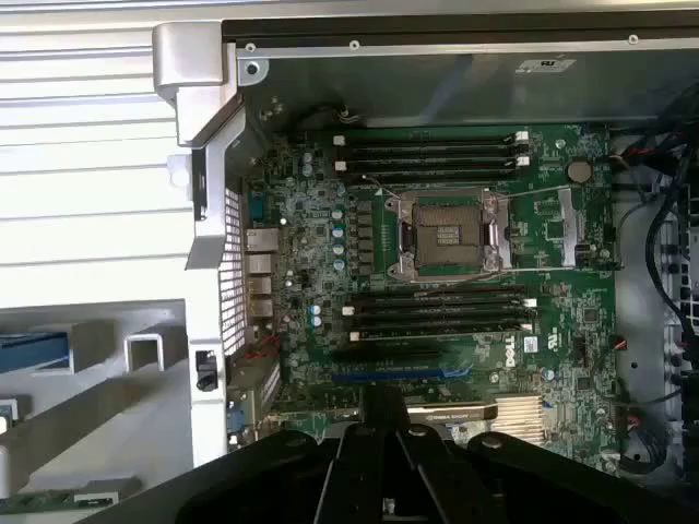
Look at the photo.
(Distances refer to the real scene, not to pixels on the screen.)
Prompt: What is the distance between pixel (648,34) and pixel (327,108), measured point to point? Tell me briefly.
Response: The distance separating pixel (648,34) and pixel (327,108) is roughly 0.190 m.

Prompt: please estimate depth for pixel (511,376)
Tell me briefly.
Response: The picture puts pixel (511,376) at a depth of 0.363 m.

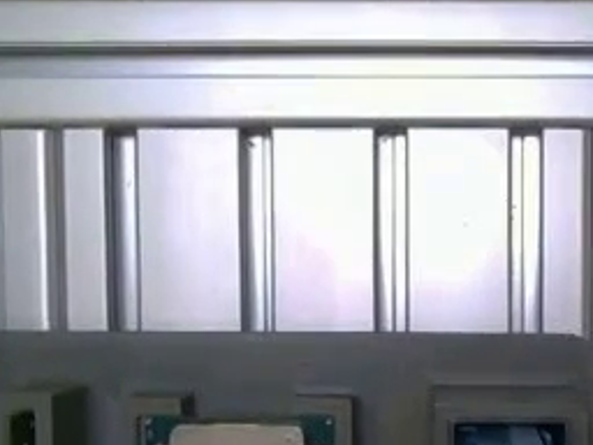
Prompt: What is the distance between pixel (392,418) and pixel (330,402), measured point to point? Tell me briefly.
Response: The distance separating pixel (392,418) and pixel (330,402) is roughly 0.019 m.

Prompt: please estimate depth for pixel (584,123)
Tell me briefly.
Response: The picture puts pixel (584,123) at a depth of 0.262 m.

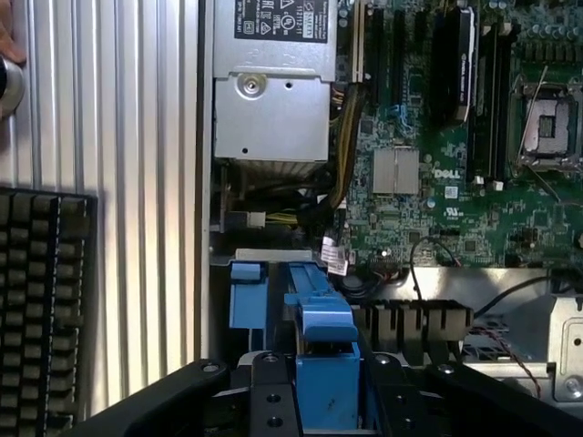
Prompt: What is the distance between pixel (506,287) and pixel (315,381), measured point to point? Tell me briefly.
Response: The distance separating pixel (506,287) and pixel (315,381) is roughly 0.343 m.

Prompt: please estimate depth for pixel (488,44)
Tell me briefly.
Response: The picture puts pixel (488,44) at a depth of 0.334 m.

